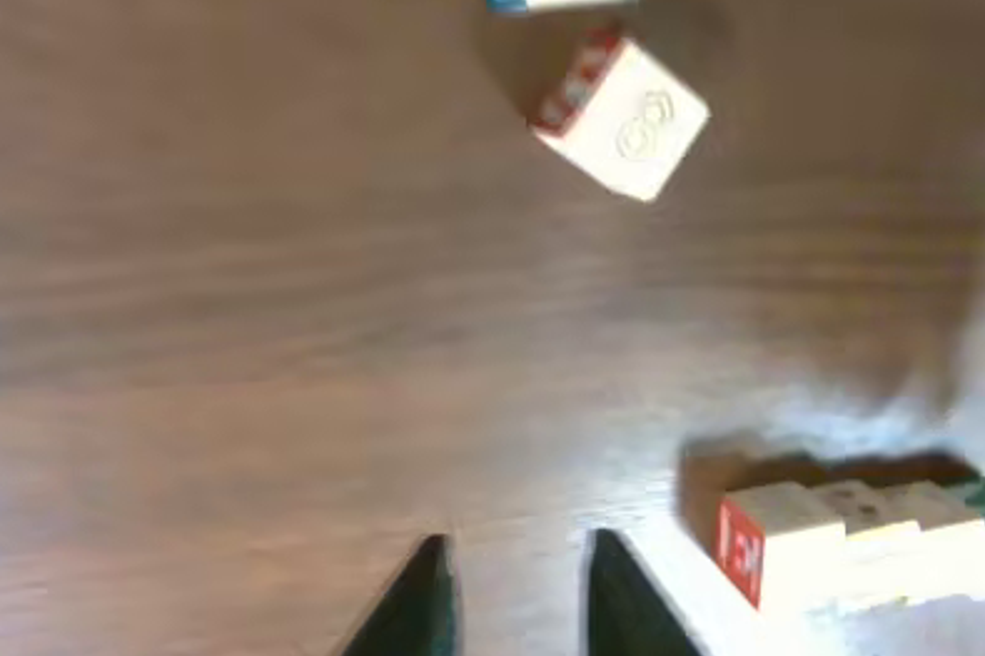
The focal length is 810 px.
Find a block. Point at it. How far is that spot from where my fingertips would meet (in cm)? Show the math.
Where the fingertips would meet: pixel (520, 575), depth ≈ 9.5 cm
Block: pixel (622, 115), depth ≈ 20.8 cm
Forward = object depth - fingertip depth = 20.8 - 9.5 = 11.3 cm
Right of the fingertips ≈ 2.5 cm
Down from the fingertips ≈ -7.8 cm
Distance = sqrt(forward^2 + right^2 + down^2) = sqrt(11.3^2 + 2.5^2 + (-7.8)^2) = 14.0 cm
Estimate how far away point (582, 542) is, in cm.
27.3
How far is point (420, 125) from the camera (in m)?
0.223
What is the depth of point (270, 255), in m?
0.220
